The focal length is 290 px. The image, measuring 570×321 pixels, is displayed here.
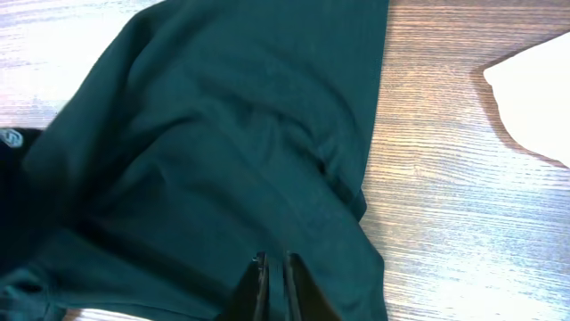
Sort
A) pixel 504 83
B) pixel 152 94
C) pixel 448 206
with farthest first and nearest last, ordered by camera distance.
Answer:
1. pixel 152 94
2. pixel 448 206
3. pixel 504 83

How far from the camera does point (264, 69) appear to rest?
266 millimetres

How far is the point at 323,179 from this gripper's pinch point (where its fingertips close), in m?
0.17

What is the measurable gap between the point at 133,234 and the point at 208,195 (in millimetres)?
101

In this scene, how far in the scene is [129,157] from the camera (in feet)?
0.99

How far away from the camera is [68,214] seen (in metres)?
0.32

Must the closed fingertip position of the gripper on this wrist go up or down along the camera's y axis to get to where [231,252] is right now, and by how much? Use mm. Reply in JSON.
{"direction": "down", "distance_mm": 60}

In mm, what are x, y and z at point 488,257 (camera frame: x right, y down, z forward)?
(185, 87, 256)

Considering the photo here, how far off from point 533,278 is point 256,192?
0.26m

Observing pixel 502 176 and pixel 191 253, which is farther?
pixel 191 253

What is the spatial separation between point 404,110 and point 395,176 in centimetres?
5.9

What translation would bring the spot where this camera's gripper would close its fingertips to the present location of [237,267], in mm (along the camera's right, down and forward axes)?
(-46, 75, 201)

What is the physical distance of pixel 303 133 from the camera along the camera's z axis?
0.26m

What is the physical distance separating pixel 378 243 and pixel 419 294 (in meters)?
0.06

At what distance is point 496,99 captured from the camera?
0.764 ft

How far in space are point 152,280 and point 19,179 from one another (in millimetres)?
175

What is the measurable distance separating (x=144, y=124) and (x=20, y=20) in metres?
0.18

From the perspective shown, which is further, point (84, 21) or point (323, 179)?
point (84, 21)

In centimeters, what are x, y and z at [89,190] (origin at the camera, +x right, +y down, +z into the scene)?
(-20.9, 3.3, 31.1)

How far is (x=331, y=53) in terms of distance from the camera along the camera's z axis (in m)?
0.26

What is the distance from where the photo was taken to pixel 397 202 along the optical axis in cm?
26.4

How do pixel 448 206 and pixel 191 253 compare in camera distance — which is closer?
pixel 448 206

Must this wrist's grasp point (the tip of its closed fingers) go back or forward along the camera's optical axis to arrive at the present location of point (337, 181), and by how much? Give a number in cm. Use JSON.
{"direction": "forward", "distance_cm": 16.5}

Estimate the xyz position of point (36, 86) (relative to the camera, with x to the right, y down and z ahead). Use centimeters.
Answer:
(-27.1, -8.1, 31.6)

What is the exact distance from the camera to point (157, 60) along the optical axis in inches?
10.94

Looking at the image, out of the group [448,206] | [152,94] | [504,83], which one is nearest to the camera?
[504,83]

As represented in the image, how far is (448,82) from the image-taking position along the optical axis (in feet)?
0.80
